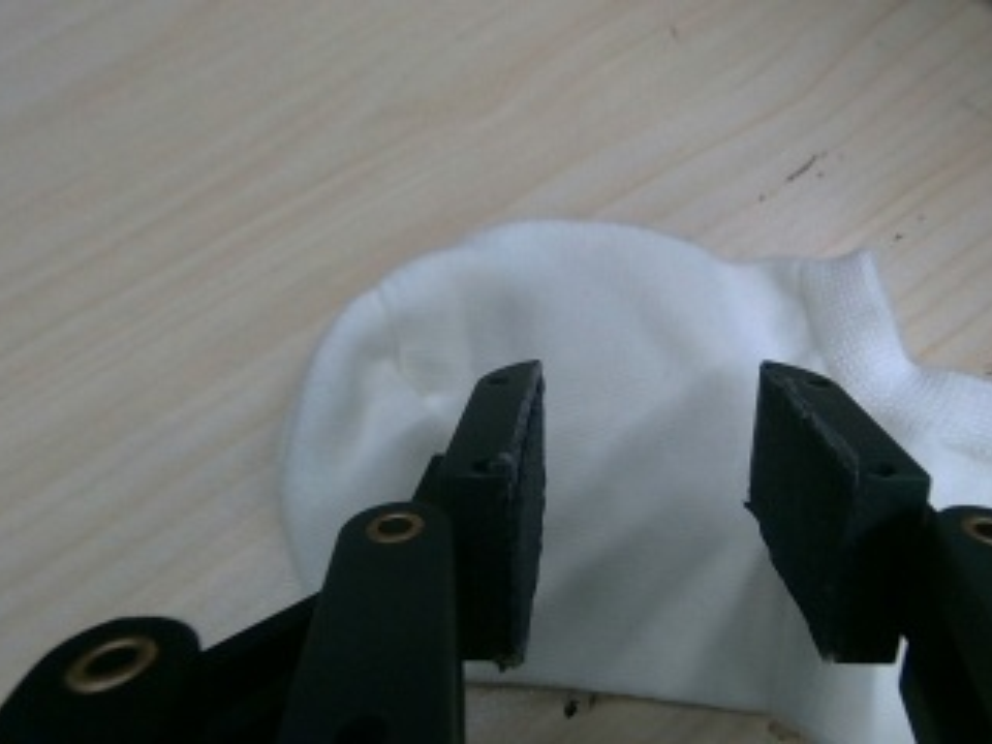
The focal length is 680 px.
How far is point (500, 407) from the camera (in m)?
0.09
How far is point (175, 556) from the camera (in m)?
0.12
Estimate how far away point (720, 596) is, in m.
0.12
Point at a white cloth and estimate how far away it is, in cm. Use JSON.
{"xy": [649, 320], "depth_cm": 13.2}
